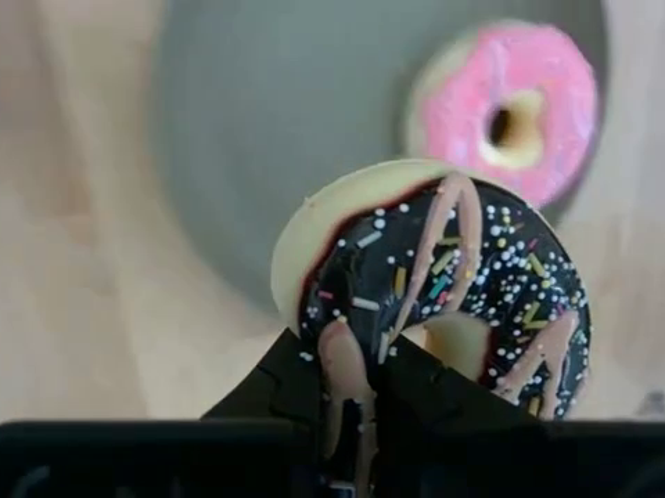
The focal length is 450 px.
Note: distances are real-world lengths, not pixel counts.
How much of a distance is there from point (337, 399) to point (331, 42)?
0.157 metres

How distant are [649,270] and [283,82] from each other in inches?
10.52

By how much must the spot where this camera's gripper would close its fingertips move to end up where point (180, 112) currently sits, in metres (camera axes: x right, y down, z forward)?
(-0.060, -0.072, 0.061)

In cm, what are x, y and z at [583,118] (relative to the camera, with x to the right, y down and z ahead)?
(11.2, -5.9, 21.0)

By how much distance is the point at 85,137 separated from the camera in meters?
0.171

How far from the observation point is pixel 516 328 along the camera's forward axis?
101 mm

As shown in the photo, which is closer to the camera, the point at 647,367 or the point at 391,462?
the point at 391,462

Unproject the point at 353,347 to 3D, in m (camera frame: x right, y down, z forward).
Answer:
(0.003, 0.017, 0.076)

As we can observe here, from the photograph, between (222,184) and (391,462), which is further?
(222,184)

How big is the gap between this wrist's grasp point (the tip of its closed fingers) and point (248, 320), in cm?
12.3

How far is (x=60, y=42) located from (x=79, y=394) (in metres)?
0.161

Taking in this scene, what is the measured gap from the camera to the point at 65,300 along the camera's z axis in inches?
7.54

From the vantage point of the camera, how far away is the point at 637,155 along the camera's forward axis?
0.875 feet

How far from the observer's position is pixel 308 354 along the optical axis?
7.8cm

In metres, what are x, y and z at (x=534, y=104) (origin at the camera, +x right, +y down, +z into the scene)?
(0.084, -0.061, 0.196)

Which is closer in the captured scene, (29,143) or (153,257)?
(29,143)

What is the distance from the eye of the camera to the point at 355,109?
0.199 metres

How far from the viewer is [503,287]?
0.320 feet

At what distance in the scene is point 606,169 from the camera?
263 mm

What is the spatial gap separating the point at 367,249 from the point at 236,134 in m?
0.122

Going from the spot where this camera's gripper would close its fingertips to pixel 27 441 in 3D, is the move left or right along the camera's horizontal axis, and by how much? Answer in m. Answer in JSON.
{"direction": "left", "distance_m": 0.023}

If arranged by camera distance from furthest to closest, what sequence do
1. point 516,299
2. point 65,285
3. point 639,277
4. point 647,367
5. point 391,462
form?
point 647,367 > point 639,277 > point 65,285 > point 516,299 > point 391,462

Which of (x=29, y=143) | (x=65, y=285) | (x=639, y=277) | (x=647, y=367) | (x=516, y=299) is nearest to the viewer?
(x=516, y=299)

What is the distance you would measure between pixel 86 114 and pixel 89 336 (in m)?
0.102

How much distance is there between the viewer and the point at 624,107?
9.90 inches

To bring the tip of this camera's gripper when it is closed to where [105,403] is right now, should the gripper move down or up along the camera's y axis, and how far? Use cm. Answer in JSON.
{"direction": "down", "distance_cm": 6.0}

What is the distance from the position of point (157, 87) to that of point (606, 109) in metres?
0.226
